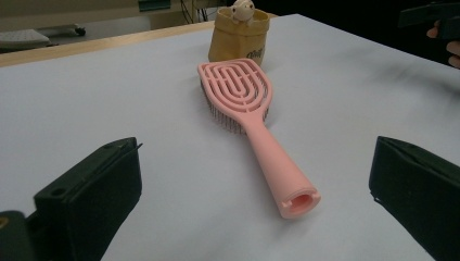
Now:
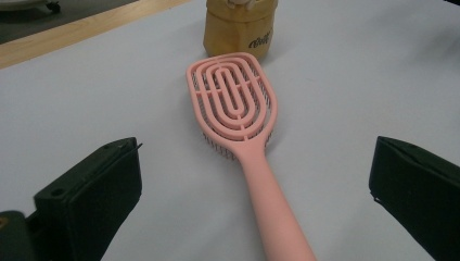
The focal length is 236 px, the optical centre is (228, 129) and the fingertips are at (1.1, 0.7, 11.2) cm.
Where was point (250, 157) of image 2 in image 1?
[252, 123]
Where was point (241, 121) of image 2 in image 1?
[243, 99]
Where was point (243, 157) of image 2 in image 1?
[246, 123]
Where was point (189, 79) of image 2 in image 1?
[200, 71]
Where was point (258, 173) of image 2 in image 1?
[260, 132]
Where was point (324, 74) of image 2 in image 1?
[307, 84]
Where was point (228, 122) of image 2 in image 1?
[233, 99]
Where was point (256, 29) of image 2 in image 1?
[253, 43]
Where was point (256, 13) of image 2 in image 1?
[254, 29]
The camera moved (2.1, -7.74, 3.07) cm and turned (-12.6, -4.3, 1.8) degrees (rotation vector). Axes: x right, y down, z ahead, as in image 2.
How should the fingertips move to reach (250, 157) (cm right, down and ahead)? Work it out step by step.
Same point in image 1: (252, 123)
Lens distortion: small
Corrected for the turn = (252, 123) rotated by (12.6, 4.3, -1.8) degrees = (270, 68)
Parallax in y = 68 − 157 = -89 px
Pixels from centre = 68 − 129 = -61 px
Depth = (focal length × move down − pixels from centre × move ahead) / parallax = (236 × (-7.74) − (-61) × 3.07) / (-89) = (-1826.64 − (-187.27)) / (-89) = -1639.37 / (-89) = 18.4 cm
Right of the camera = (x − centre x) × depth / focal length = (250 − 228) × 18.4 / 236 = 1.7 cm
Down from the camera = (y − centre y) × depth / focal length = (157 − 129) × 18.4 / 236 = 2.2 cm
From the fingertips = (right, down, depth) − fingertips = (1.7, 2.2, 18.4) − (1.1, 0.7, 11.2) = (0.6, 1.5, 7.2) cm
Between the fingers? no
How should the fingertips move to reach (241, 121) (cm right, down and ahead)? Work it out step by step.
Same point in image 1: (243, 99)
Lens distortion: small
Corrected for the turn = (243, 99) rotated by (12.6, 4.3, -1.8) degrees = (260, 43)
Parallax in y = 43 − 121 = -78 px
Pixels from centre = 43 − 129 = -86 px
Depth = (focal length × move down − pixels from centre × move ahead) / parallax = (236 × (-7.74) − (-86) × 3.07) / (-78) = (-1826.64 − (-264.02)) / (-78) = -1562.62 / (-78) = 20.0 cm
Right of the camera = (x − centre x) × depth / focal length = (241 − 228) × 20.0 / 236 = 1.1 cm
Down from the camera = (y − centre y) × depth / focal length = (121 − 129) × 20.0 / 236 = -0.7 cm
From the fingertips = (right, down, depth) − fingertips = (1.1, -0.7, 20.0) − (1.1, 0.7, 11.2) = (0.0, -1.4, 8.8) cm
Between the fingers? no
